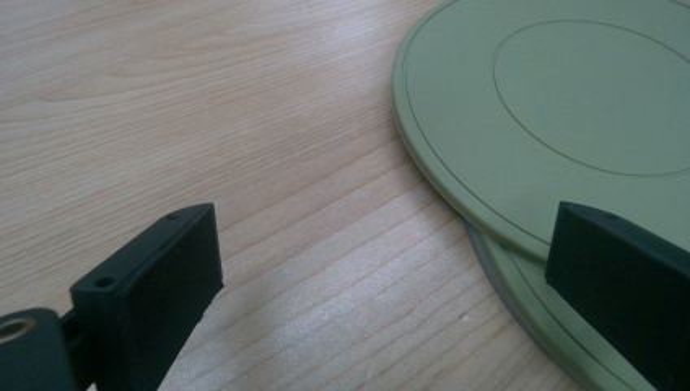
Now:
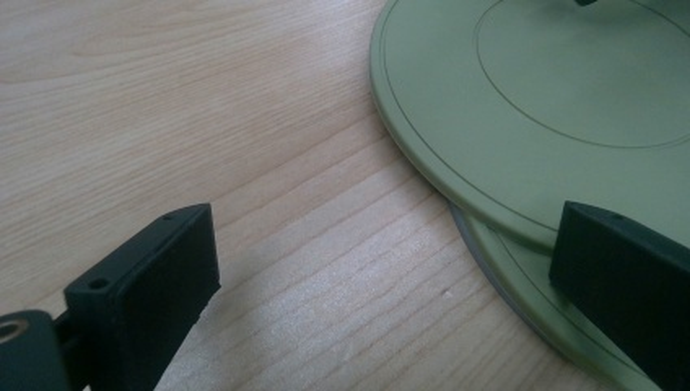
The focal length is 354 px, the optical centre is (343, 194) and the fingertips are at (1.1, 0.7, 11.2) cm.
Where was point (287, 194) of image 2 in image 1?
[312, 216]
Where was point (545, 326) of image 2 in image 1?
[555, 347]
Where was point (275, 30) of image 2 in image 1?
[301, 55]
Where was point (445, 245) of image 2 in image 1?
[463, 269]
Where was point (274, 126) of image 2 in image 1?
[300, 149]
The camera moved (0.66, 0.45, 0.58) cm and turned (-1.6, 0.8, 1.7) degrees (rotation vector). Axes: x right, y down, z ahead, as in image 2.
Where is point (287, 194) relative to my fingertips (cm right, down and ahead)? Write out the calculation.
In image 1: (312, 216)
Lens distortion: small
Without the rotation = (312, 216) rotated by (1.6, -0.8, -1.7) degrees = (308, 207)
Disparity in x = 308 - 287 = 21 px
Pixels from centre = 308 - 343 = -35 px
Depth = (focal length · move right - pixels from centre · move ahead) / disparity = (354 · 0.66 - (-35) · 0.58) / 21 = (233.64 - (-20.3)) / 21 = 253.94 / 21 = 12.1 cm
Right of the camera = (x - centre x) · depth / focal length = (287 - 343) · 12.1 / 354 = -1.9 cm
Down from the camera = (y - centre y) · depth / focal length = (194 - 194) · 12.1 / 354 = 0.0 cm
Offset = (right, down, depth) - fingertips = (-1.9, 0.0, 12.1) - (1.1, 0.7, 11.2) = (-3.0, -0.7, 0.9) cm
Between the fingers? maybe
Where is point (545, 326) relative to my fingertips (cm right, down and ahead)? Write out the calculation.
In image 1: (555, 347)
Lens distortion: small
Without the rotation = (555, 347) rotated by (1.6, -0.8, -1.7) degrees = (550, 328)
Disparity in x = 550 - 545 = 5 px, too small to triangulate
Depth ≈ 8.8 cm
Right of the camera = (x - centre x) · depth / focal length = (545 - 343) · 8.8 / 354 = 5.0 cm
Down from the camera = (y - centre y) · depth / focal length = (326 - 194) · 8.8 / 354 = 3.3 cm
Offset = (right, down, depth) - fingertips = (5.0, 3.3, 8.8) - (1.1, 0.7, 11.2) = (3.9, 2.6, -2.4) cm
Between the fingers? maybe
